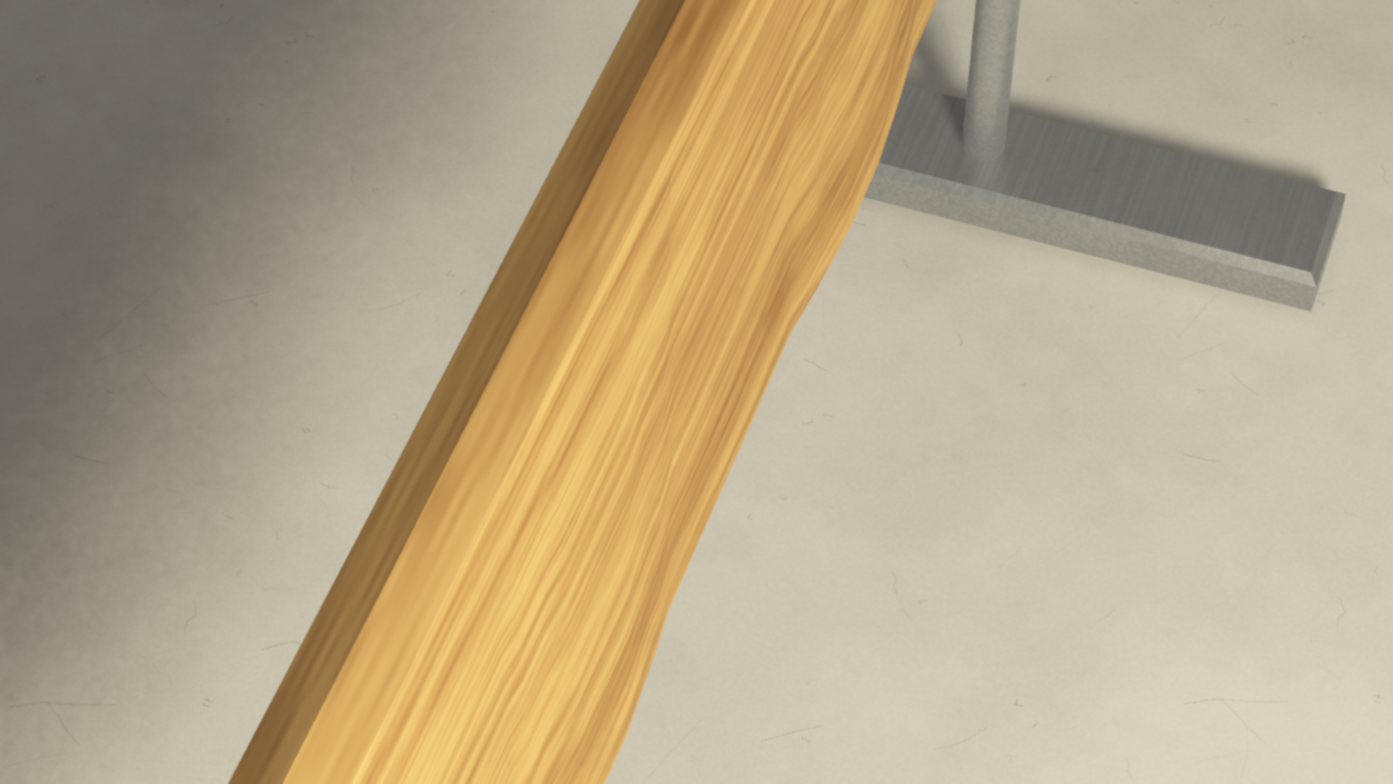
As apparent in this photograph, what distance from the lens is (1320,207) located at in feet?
2.605

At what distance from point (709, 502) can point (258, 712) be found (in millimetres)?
183

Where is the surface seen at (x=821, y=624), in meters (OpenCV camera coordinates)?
(0.025, 0.047, 0.732)

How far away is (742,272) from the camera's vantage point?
21.58 inches

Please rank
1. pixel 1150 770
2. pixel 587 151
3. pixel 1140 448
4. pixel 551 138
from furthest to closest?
pixel 551 138 > pixel 1140 448 > pixel 1150 770 > pixel 587 151

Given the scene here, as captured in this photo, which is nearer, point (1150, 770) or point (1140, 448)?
point (1150, 770)

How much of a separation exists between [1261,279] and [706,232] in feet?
0.957

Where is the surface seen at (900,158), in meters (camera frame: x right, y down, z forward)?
(0.046, -0.052, 0.802)

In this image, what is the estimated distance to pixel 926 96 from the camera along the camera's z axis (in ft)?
2.676

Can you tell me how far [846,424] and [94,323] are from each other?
6.53 inches

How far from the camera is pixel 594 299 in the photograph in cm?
47.0

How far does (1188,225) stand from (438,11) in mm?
187

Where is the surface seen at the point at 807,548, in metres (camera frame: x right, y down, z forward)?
(0.023, 0.033, 0.744)

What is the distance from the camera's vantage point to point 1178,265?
2.593 feet

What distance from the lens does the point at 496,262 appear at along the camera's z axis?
0.797 m

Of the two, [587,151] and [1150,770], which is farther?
[1150,770]

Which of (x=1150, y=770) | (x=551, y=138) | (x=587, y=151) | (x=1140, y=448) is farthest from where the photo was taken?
(x=551, y=138)

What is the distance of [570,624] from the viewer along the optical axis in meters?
0.494

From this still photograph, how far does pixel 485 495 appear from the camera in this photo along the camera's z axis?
0.447 meters

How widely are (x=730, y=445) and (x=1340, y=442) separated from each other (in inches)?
9.37

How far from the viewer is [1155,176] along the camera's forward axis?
0.800m
